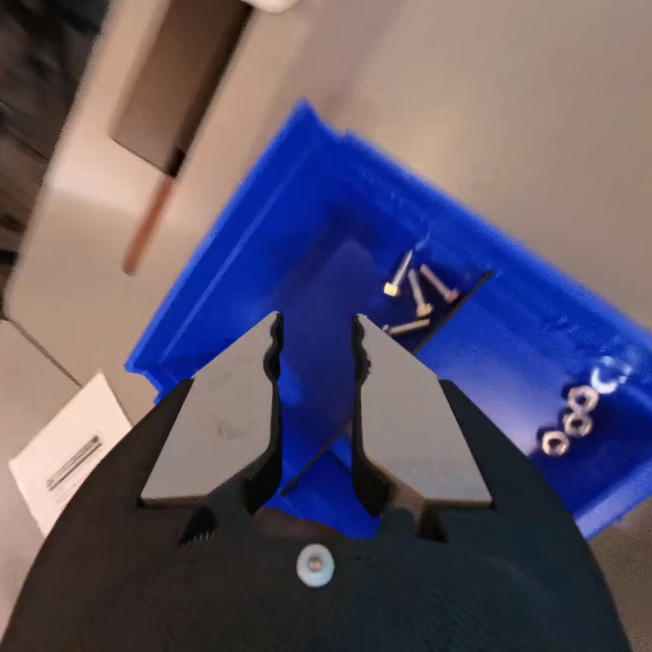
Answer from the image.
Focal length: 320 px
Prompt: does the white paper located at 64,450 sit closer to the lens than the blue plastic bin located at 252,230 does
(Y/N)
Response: N

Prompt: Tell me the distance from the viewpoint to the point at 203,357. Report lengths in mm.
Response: ~282mm

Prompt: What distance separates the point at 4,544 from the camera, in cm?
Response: ~41.3cm

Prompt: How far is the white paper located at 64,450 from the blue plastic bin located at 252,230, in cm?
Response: ~38.6cm

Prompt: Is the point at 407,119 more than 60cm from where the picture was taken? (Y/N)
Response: N

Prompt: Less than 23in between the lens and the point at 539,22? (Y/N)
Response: Y

